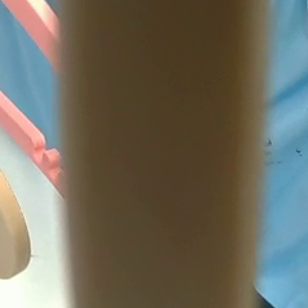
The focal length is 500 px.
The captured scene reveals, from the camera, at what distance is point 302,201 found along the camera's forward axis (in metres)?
0.469

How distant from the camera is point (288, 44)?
0.394 m

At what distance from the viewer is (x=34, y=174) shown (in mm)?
681

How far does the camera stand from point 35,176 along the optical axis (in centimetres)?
67.9

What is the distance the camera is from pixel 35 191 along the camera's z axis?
0.661m

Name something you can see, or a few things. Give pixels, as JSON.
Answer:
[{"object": "beige hanger", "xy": [164, 143]}]
